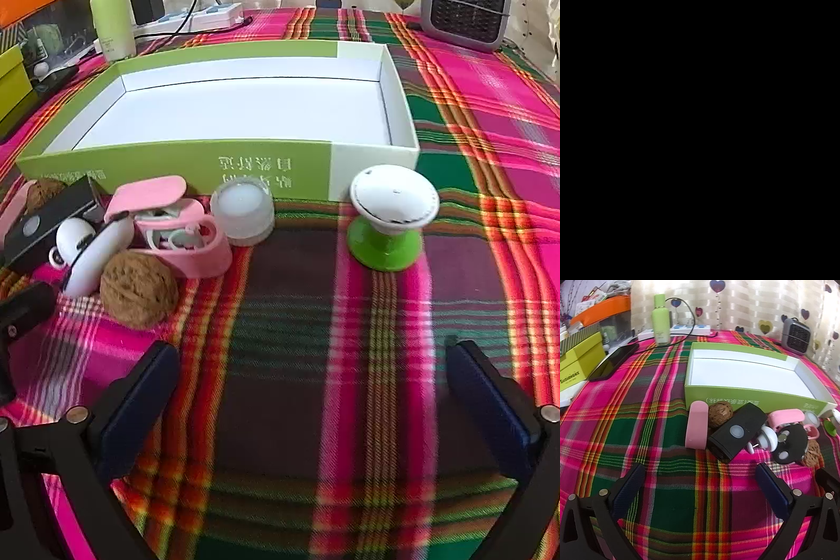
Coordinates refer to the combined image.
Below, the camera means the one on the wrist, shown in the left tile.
I'd like to know which is nearer the camera: the open green-and-white box located at column 259, row 167 or the grey heater located at column 467, row 1.
Answer:
The open green-and-white box is in front.
Would the frosted round cap located at column 243, row 210 make it through a 0.015 meters-wide passage? True or false?
Answer:
False
What's the depth to the frosted round cap located at column 243, row 210?
Answer:
Somewhere near 0.133 meters.
